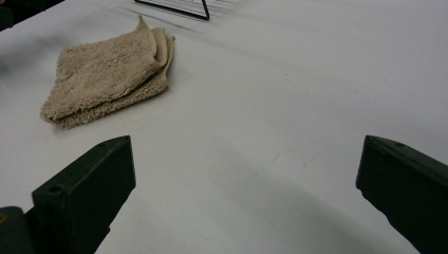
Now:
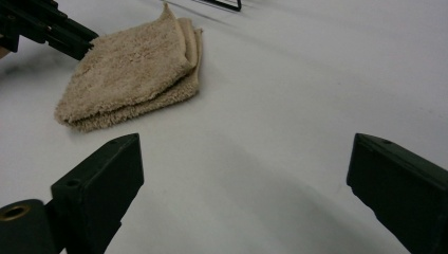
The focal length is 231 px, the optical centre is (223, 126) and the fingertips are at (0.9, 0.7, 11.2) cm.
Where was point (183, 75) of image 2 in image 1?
[153, 73]
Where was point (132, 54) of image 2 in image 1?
[111, 60]
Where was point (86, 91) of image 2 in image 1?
[68, 93]
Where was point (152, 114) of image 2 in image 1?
[127, 109]
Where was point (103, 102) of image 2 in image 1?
[83, 100]
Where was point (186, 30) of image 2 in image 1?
[159, 38]
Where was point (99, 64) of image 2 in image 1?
[81, 70]
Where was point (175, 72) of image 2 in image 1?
[145, 70]
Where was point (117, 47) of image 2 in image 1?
[98, 55]
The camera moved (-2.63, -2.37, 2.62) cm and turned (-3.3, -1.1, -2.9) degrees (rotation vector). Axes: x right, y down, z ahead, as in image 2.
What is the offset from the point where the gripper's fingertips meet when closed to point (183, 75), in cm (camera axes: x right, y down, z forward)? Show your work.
Same point in image 1: (153, 73)
Lens distortion: small
Corrected for the turn = (153, 73) rotated by (3.3, 1.1, 2.9) degrees = (160, 56)
Shift in x = 160 - 183 = -23 px
Pixels from centre = 160 - 223 = -63 px
Depth = (focal length × move right - pixels from centre × move ahead) / shift = (231 × (-2.63) - (-63) × 2.62) / (-23) = (-607.53 - (-165.06)) / (-23) = -442.47 / (-23) = 19.2 cm
Right of the camera = (x - centre x) × depth / focal length = (183 - 223) × 19.2 / 231 = -3.3 cm
Down from the camera = (y - centre y) × depth / focal length = (75 - 126) × 19.2 / 231 = -4.2 cm
Offset = (right, down, depth) - fingertips = (-3.3, -4.2, 19.2) - (0.9, 0.7, 11.2) = (-4.2, -4.9, 8.0) cm
Between the fingers? no
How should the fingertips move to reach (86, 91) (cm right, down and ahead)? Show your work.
Same point in image 1: (68, 93)
Lens distortion: small
Corrected for the turn = (68, 93) rotated by (3.3, 1.1, 2.9) degrees = (75, 72)
Shift in y = 72 - 91 = -19 px
Pixels from centre = 72 - 126 = -54 px
Depth = (focal length × move down - pixels from centre × move ahead) / shift = (231 × (-2.37) - (-54) × 2.62) / (-19) = (-547.47 - (-141.48)) / (-19) = -405.99 / (-19) = 21.4 cm
Right of the camera ≈ -12.9 cm
Down from the camera ≈ -3.3 cm
Offset = (right, down, depth) - fingertips = (-12.9, -3.3, 21.4) - (0.9, 0.7, 11.2) = (-13.8, -4.0, 10.2) cm
Between the fingers? no
